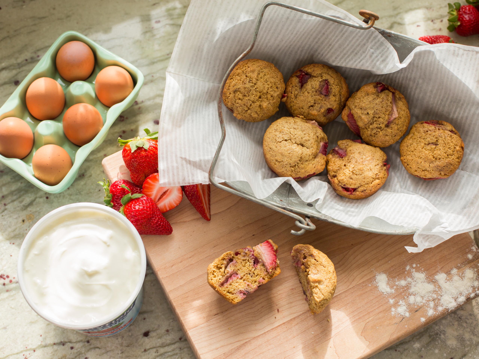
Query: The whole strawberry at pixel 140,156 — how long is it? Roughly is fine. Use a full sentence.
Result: The longest measurement of the whole strawberry at pixel 140,156 is around 0.06 m.
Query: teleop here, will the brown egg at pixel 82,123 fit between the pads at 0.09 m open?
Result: yes
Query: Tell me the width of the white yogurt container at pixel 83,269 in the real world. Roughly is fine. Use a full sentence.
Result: The estimated width of the white yogurt container at pixel 83,269 is 0.12 m.
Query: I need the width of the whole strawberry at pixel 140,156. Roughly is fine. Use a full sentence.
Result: A grasp on the whole strawberry at pixel 140,156 requires a jaw opening of about 0.04 m.
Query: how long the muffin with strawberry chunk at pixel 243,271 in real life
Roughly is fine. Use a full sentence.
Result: From one end to the other, the muffin with strawberry chunk at pixel 243,271 is roughly 0.07 m.
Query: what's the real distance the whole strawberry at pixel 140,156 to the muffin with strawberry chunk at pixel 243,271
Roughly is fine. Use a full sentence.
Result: The distance from the whole strawberry at pixel 140,156 to the muffin with strawberry chunk at pixel 243,271 is 0.15 m.
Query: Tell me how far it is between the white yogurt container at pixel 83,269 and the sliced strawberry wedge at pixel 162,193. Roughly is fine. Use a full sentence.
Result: The white yogurt container at pixel 83,269 and the sliced strawberry wedge at pixel 162,193 sit about 0.11 m from each other.
